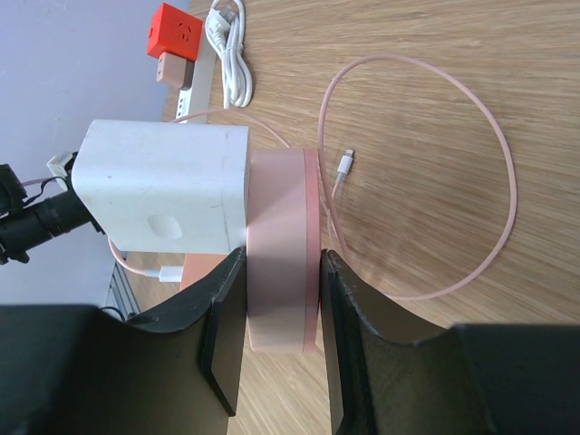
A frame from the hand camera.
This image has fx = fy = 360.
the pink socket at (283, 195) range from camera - 13.3 cm
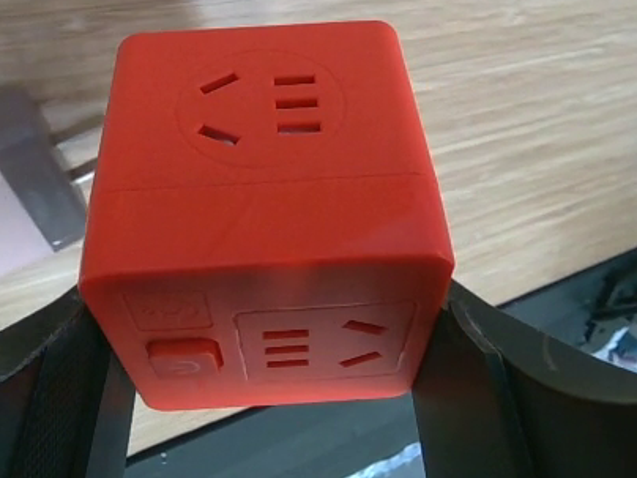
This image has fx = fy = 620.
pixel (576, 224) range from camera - 38.2 cm
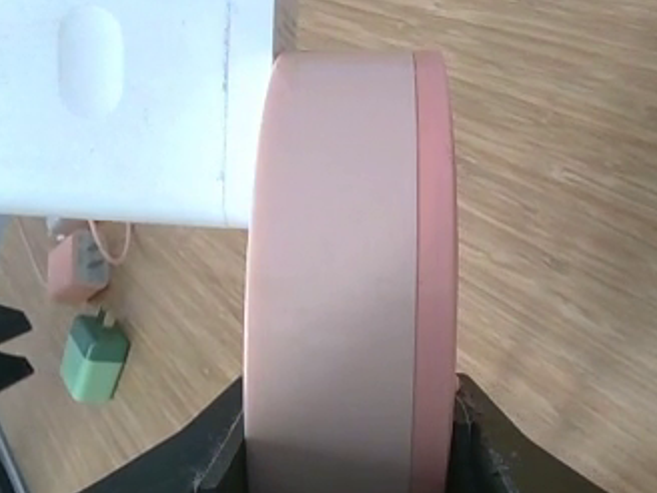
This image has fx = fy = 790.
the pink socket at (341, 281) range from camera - 10.3 cm
